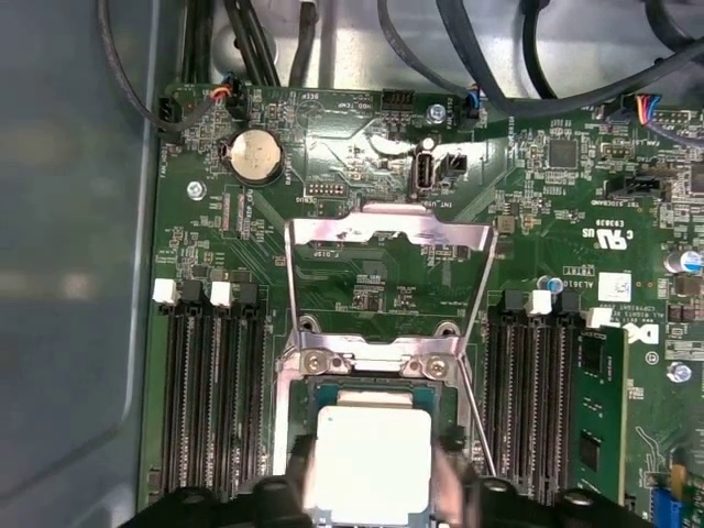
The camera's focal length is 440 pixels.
Would you say the cpu near (374, 451) lies more than 6.6 cm from where the camera is? (Y/N)
Y

How far is the cpu near (374, 451) located from the motherboard near (363, 143)? (in cm) Tell me briefly.
The distance is about 11.9 cm.

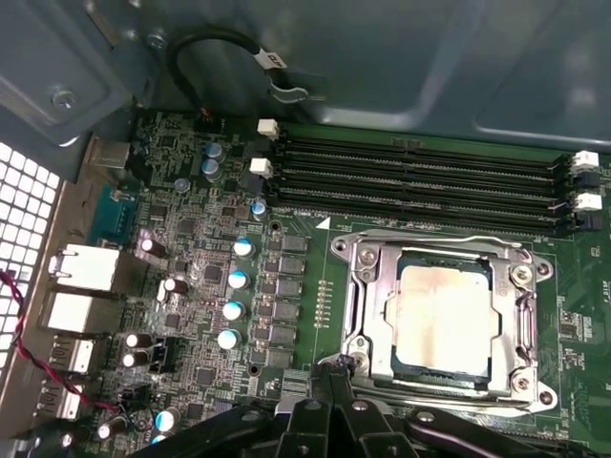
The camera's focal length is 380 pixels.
Would you say the cpu near (445, 315) lies more than 30 cm from where the camera is? (Y/N)
N

How far is the cpu near (445, 315) located from the surface at (329, 260)? (in cm) Tell me briefly.
The distance is about 5.7 cm.

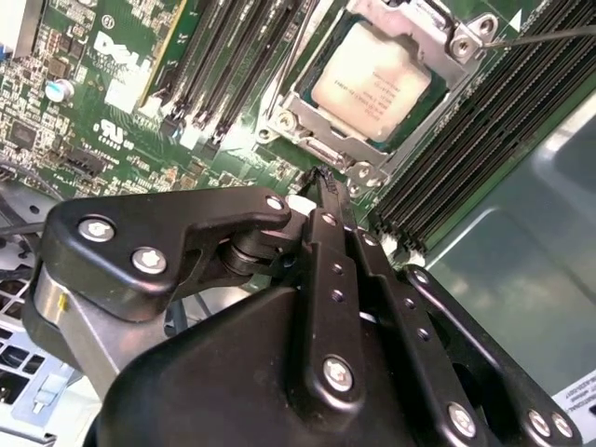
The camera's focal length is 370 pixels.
Would you say the surface at (498, 289) lies more than 23 cm from where the camera is? (Y/N)
N

How far is the seated cpu near (377, 78) located from the surface at (398, 313)? (in cm) Tell me briefly.
The distance is about 11.2 cm.

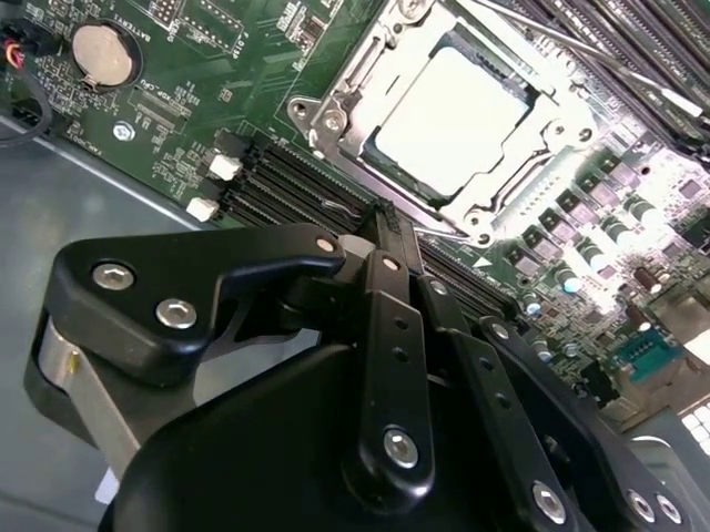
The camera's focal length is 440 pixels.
Would you say the cpu near (449, 121) lies more than 30 cm from where the camera is? (Y/N)
N

How far is the surface at (598, 91) located from the square metal socket near (332, 112)? (in cm) Tell me briefly.
The distance is about 9.9 cm.

